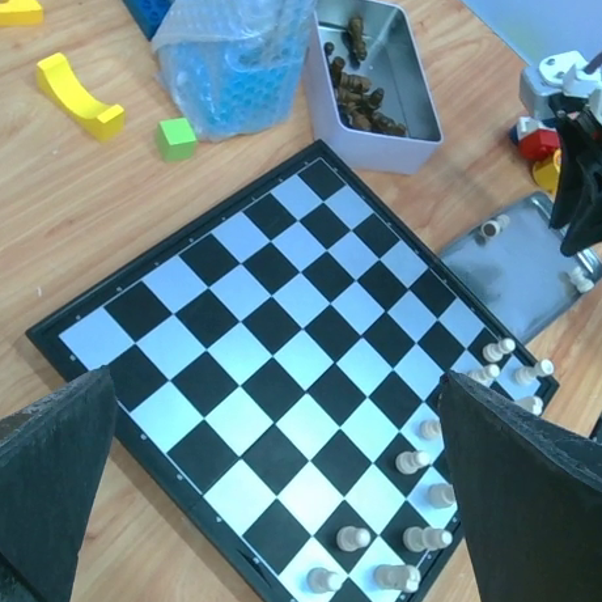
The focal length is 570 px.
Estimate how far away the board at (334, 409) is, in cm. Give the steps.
Actual size ≈ 29.7 cm
Edges: (175, 234), (441, 527)
Size in the image = √((441 - 175)² + (527 - 234)²) = 396 px
Distance = focal length × actual size / size in the image = 570 × 29.7 / 396 = 42.8 cm
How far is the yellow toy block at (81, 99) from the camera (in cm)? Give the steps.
Actual size ≈ 8.2 cm
Edges: (40, 61), (118, 132)
Size in the image = √((118 - 40)² + (132 - 61)²) = 105 px
Distance = focal length × actual size / size in the image = 570 × 8.2 / 105 = 44.5 cm
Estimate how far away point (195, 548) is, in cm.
37.3
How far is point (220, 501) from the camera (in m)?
0.370
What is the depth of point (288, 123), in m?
0.556
